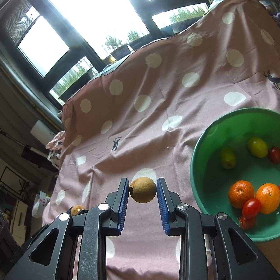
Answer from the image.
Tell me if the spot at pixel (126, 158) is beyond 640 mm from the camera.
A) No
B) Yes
A
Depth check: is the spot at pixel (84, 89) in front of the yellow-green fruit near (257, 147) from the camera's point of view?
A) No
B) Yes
A
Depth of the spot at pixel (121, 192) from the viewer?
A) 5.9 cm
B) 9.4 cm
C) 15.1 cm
B
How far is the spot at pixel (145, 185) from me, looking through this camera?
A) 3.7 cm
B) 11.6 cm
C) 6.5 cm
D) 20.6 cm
B
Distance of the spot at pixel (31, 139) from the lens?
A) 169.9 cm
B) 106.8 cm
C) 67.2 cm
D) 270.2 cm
B
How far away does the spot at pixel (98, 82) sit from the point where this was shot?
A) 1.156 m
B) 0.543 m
B
